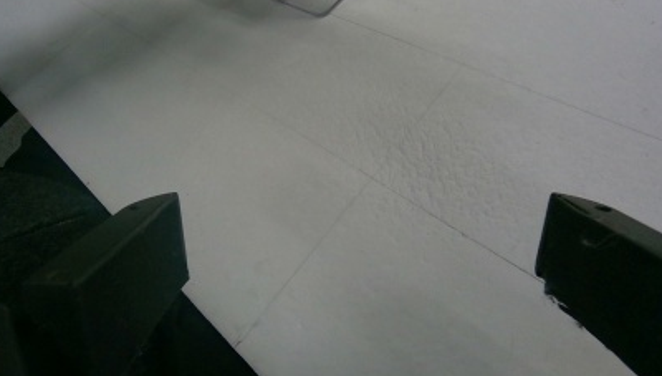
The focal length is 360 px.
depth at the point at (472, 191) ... 0.181 m
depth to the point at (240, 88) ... 0.247 m
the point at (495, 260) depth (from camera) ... 0.165 m
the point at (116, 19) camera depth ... 0.318 m
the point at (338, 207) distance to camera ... 0.193 m
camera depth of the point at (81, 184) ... 0.244 m
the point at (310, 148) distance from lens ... 0.213 m
